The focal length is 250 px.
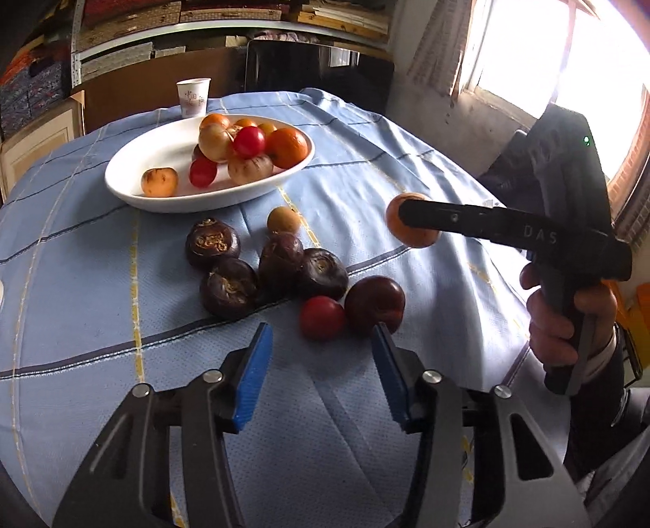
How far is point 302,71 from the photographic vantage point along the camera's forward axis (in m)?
1.035

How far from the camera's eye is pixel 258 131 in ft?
0.680

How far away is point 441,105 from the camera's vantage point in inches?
46.65

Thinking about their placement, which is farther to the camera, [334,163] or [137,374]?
[334,163]

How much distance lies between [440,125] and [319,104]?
1.167m

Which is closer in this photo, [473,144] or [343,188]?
[343,188]

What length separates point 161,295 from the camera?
0.156m

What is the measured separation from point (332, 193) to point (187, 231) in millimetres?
160

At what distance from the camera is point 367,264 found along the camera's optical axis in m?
0.213

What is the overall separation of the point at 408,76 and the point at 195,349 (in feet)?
6.002

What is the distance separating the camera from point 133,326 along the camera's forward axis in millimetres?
135

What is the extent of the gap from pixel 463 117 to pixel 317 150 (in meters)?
1.362

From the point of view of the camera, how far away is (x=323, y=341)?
156 mm

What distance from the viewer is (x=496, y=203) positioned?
0.338m

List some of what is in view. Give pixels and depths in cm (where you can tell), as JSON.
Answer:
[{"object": "dark red fruit", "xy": [375, 305], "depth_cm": 14.8}, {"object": "red tomato", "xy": [322, 323], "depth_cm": 14.6}, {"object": "white bowl", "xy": [122, 183]}, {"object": "small tan fruit", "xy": [283, 221], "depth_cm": 19.9}]

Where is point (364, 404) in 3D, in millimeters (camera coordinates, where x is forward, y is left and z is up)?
(129, -25, -80)

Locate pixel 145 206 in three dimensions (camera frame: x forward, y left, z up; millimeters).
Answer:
(171, 150, 53)
